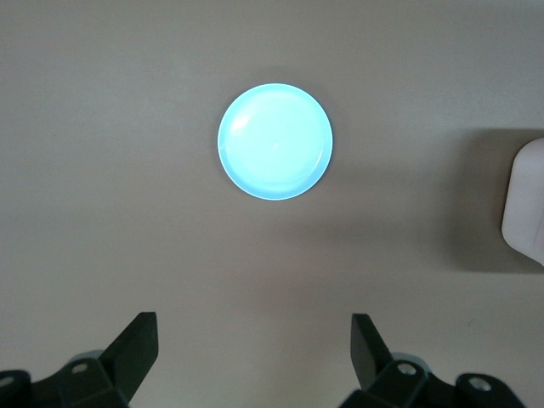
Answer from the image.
gripper to the light blue plate at x=274, y=139: go left or go right?
Answer: Confirmed: right.
What forward distance along the gripper's pointing direction separates the fingertips from the light blue plate at x=274, y=139? Give it in centimeters.
Answer: Around 39.3 centimetres to go.
The light blue plate at x=274, y=139: how far above or below the gripper axis, as the wrist camera sees it? Give it in centimeters.
Answer: Offset is 14.0 centimetres up.
